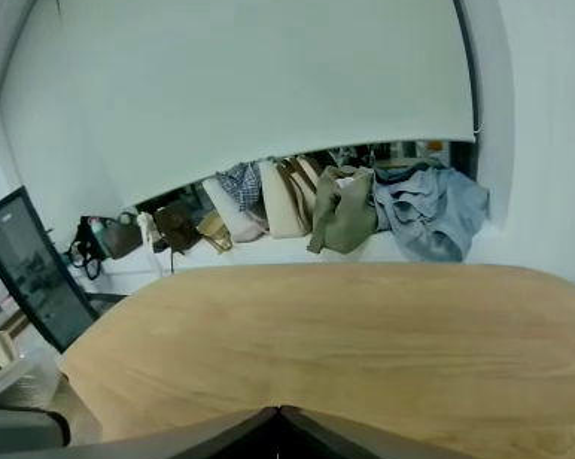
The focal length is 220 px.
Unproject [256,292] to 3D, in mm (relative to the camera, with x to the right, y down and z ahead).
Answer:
(-53, 107, 371)

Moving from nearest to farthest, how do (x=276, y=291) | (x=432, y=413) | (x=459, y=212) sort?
1. (x=432, y=413)
2. (x=276, y=291)
3. (x=459, y=212)

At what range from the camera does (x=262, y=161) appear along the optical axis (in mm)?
715

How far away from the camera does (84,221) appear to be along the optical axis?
1244mm

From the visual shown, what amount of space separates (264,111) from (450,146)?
2.366ft

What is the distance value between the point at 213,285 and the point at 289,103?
2.187ft

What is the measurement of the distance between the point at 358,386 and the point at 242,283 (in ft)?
0.934

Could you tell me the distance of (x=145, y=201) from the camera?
118.5cm

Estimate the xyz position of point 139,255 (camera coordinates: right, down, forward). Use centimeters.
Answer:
(-82.6, 10.9, 112.6)

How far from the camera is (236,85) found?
799 millimetres

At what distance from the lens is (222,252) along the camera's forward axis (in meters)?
0.831

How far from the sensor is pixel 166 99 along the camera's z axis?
2.921 ft

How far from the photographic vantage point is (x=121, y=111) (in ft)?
3.204

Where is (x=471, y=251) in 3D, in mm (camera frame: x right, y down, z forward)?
(526, 33, 551)

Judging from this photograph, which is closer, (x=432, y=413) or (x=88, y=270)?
(x=432, y=413)

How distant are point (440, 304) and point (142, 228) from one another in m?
1.246

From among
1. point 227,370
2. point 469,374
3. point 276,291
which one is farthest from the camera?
point 276,291

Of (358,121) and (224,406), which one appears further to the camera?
(358,121)

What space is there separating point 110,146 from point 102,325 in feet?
3.730

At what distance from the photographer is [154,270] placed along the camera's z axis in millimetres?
1064

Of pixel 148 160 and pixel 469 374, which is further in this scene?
pixel 148 160

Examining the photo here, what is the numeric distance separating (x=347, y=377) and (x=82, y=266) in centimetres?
195.8

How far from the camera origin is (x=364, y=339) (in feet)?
0.770
